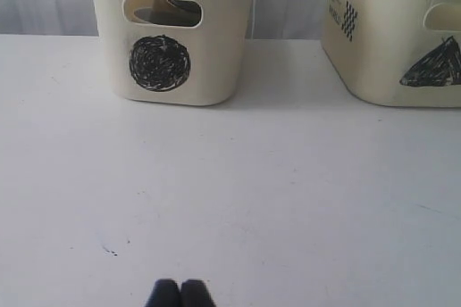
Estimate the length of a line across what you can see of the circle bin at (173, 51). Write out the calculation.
Physical span ≈ 14.9 cm
Edges: (105, 52), (242, 52)
Apparent span = 242 − 105 = 137 px
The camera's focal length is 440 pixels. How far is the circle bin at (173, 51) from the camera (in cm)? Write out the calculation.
Distance = focal length × physical span ÷ apparent span = 440 × 14.9 ÷ 137 = 47.9 cm
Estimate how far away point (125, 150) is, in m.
0.44
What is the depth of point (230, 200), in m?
0.38
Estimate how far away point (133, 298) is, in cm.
29.4
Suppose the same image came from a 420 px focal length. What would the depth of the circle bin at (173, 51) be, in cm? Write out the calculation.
Distance = focal length × physical span ÷ apparent span = 420 × 14.9 ÷ 137 = 45.7 cm
